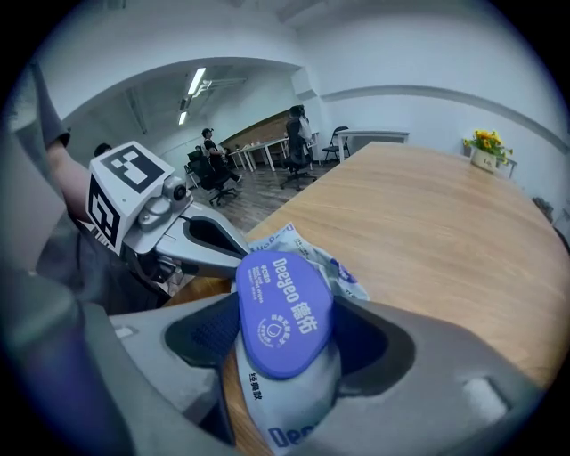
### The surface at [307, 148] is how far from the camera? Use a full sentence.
The surface at [307, 148] is at a depth of 1.84 metres.

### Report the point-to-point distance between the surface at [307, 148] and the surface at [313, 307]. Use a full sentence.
Measured in 3D, the distance from the surface at [307, 148] to the surface at [313, 307] is 2.19 metres.

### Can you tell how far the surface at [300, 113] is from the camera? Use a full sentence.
The depth of the surface at [300, 113] is 1.42 metres.

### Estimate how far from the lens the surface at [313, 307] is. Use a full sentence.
Along the camera's viewing axis, the surface at [313, 307] is 0.08 metres out.

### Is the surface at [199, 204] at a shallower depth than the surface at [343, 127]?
yes

